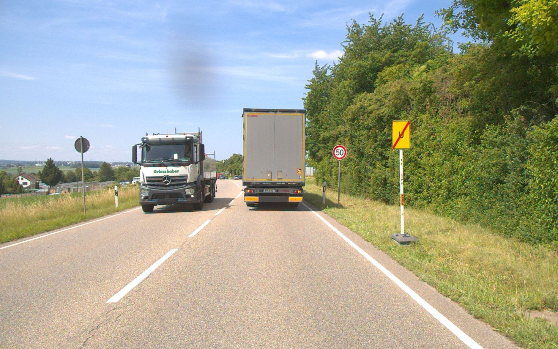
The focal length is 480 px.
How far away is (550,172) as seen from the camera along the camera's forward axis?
30.8 ft

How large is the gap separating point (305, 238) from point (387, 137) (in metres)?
12.1

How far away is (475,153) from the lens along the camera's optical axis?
12.9 metres

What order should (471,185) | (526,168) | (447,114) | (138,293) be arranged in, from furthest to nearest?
(447,114)
(471,185)
(526,168)
(138,293)

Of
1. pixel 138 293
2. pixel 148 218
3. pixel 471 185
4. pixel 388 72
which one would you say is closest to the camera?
pixel 138 293

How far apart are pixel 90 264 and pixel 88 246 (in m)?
2.47

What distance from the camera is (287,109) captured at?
18880 mm

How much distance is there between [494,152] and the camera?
11.7m

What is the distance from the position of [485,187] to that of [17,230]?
536 inches

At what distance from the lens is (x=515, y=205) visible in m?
10.7

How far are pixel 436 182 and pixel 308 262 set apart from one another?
8943 millimetres

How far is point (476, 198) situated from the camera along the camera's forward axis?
1275 cm

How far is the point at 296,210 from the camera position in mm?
19793

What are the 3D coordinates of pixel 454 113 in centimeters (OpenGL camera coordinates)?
(629, 208, -1718)

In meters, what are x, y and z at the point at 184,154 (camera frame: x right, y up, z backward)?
(-4.33, 0.88, -22.04)

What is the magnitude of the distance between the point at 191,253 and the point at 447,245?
5.20 metres

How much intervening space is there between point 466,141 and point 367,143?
10.2 m

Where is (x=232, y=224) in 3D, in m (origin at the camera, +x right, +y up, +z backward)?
(-1.40, -1.43, -14.43)

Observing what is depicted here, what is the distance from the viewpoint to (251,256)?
894 centimetres

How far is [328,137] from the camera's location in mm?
40846

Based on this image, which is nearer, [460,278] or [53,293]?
[53,293]

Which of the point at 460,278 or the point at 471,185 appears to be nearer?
the point at 460,278

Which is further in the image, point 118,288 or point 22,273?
point 22,273
